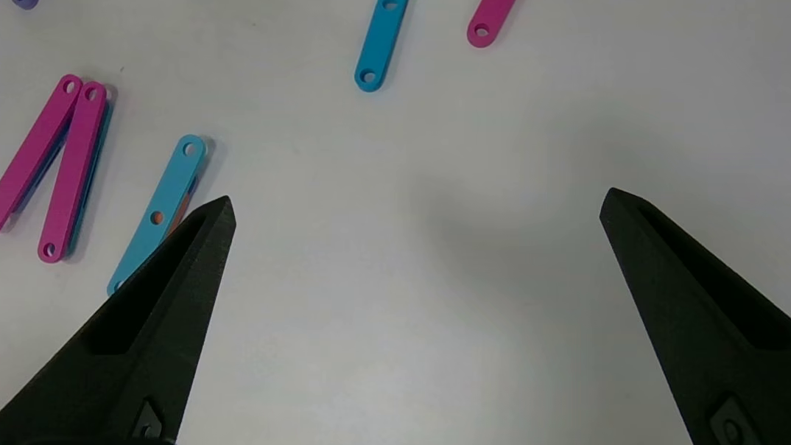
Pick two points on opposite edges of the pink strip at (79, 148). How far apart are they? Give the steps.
True size ≈ 12.8 cm
Endpoints: (49, 262), (97, 82)
Apparent size = √((97 - 49)² + (262 - 82)²) = 186 px
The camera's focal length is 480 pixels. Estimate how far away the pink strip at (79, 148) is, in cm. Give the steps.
Depth = focal length · true size / apparent size = 480 · 12.8 / 186 = 33.0 cm
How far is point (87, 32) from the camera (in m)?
0.357
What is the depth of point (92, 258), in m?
0.329
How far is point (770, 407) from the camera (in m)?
0.069
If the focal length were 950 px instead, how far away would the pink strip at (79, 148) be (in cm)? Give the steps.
Depth = focal length · true size / apparent size = 950 · 12.8 / 186 = 65.4 cm
